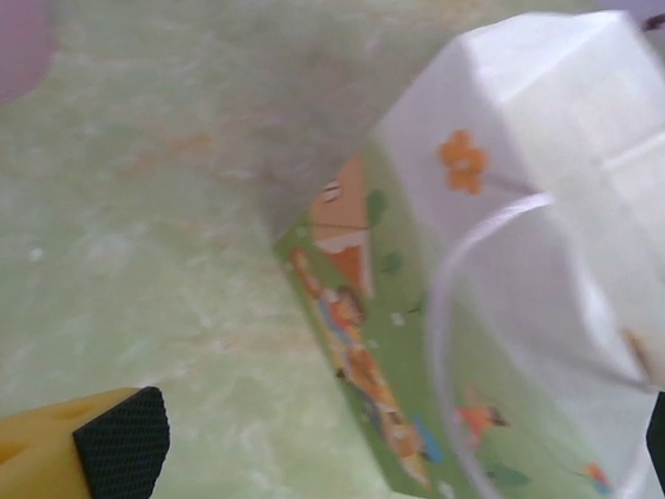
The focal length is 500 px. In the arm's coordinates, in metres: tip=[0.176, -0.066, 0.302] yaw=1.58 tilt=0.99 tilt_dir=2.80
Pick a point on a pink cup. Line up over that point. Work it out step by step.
Pink cup: pixel (21, 28)
Going straight down, the gripper lands at: (205, 415)
Gap right in the image ≈ -0.151 m
Gap up in the image ≈ 0.218 m
Image right, in the arm's axes = (cos(yaw), sin(yaw)) = (cos(1.58), sin(1.58)) = (-0.009, 1.000)
Image up, in the arm's axes = (-sin(yaw), cos(yaw)) = (-1.000, -0.009)
Move = gap right × image right + gap up × image up = -0.151 × (-0.009, 1.000) + 0.218 × (-1.000, -0.009) = (-0.217, -0.153) m
New position = tip + move = (0.176, -0.066) + (-0.217, -0.153) = (-0.041, -0.219) m
Distance to move = √((-0.217)² + (-0.153)²) = 0.266 m
Lined up already (within 0.02 m)? 0.266 ≥ 0.02, so no
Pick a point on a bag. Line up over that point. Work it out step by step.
Bag: pixel (563, 315)
Going straight down, the gripper lands at: (205, 415)
Gap right in the image ≈ 0.086 m
Gap up in the image ≈ 0.032 m
Image right, in the arm's axes = (cos(yaw), sin(yaw)) = (cos(1.58), sin(1.58)) = (-0.009, 1.000)
Image up, in the arm's axes = (-sin(yaw), cos(yaw)) = (-1.000, -0.009)
Move = gap right × image right + gap up × image up = 0.086 × (-0.009, 1.000) + 0.032 × (-1.000, -0.009) = (-0.033, 0.086) m
New position = tip + move = (0.176, -0.066) + (-0.033, 0.086) = (0.143, 0.020) m
Distance to move = √((-0.033)² + 0.086²) = 0.092 m
Lined up already (within 0.02 m)? 0.092 ≥ 0.02, so no
